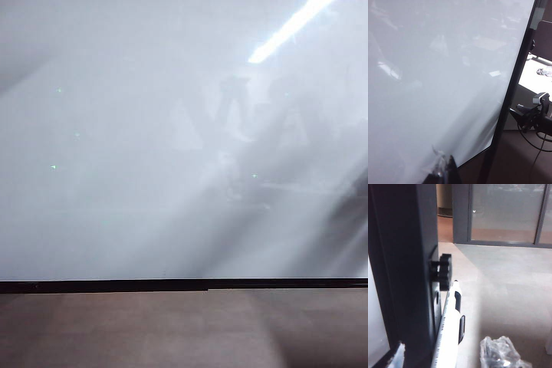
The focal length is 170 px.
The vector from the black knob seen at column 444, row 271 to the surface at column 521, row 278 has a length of 2.0 m.
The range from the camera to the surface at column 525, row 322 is 1.4 m.
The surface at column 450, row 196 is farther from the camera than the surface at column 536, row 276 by 0.8 m.
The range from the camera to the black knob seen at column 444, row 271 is 0.1 m.
